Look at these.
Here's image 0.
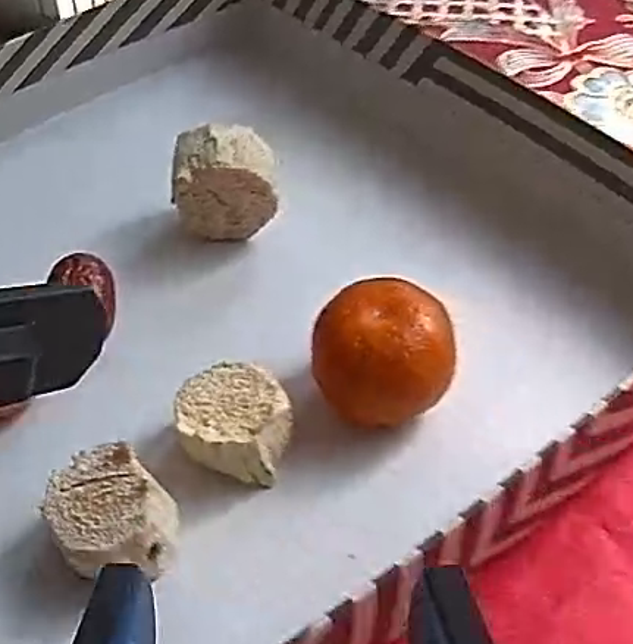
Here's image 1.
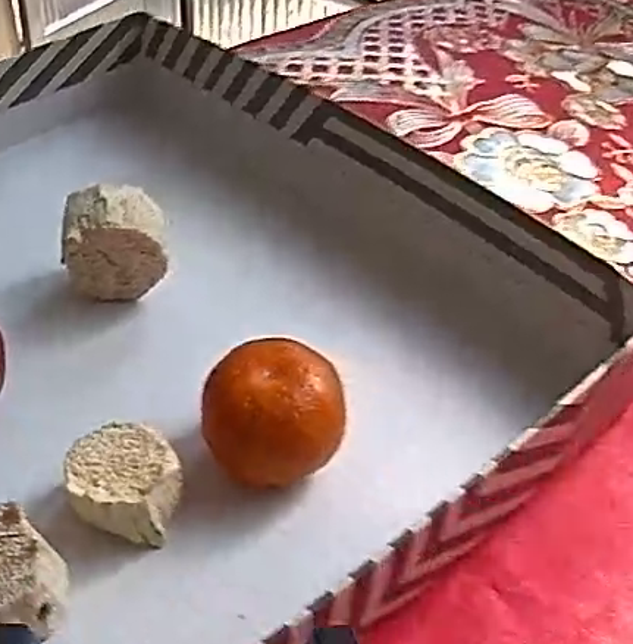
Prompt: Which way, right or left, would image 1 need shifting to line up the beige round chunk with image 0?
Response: right

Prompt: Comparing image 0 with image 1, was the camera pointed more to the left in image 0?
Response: yes

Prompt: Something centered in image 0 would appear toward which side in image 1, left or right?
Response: left

